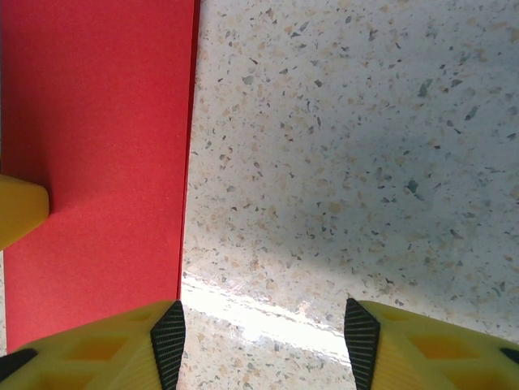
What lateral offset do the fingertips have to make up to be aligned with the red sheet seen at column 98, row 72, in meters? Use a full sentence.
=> The lateral shift required before the jaws line up with the red sheet seen at column 98, row 72 is 0.073 m left.
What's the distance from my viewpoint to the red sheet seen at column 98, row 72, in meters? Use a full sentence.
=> The camera sees the red sheet seen at column 98, row 72 at a depth of 0.137 m.
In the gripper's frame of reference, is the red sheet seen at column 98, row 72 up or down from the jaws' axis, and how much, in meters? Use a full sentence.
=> In the end effector frame, the vertical misalignment between the approach axis and the red sheet seen at column 98, row 72 is 0.061 m up.
